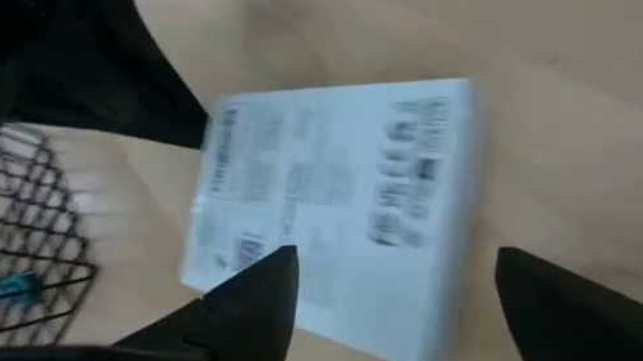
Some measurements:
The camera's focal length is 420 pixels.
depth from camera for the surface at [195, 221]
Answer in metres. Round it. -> It's roughly 0.18 m from the lens.
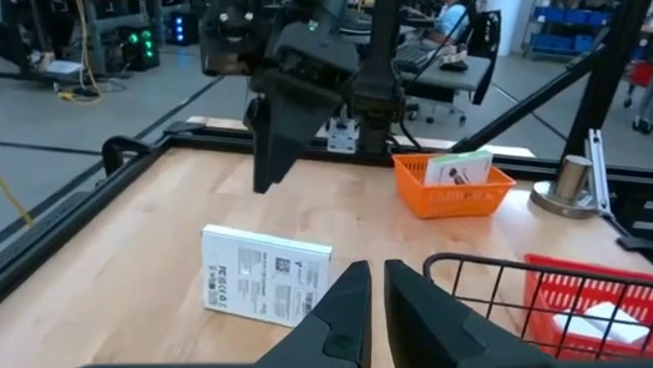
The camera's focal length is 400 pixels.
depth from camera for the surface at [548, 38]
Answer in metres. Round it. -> It's roughly 4.95 m from the lens.
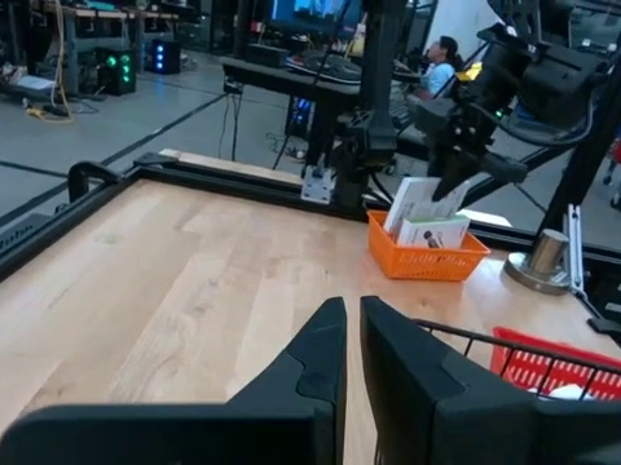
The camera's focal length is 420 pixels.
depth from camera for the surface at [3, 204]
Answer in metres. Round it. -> It's roughly 2.20 m from the lens.
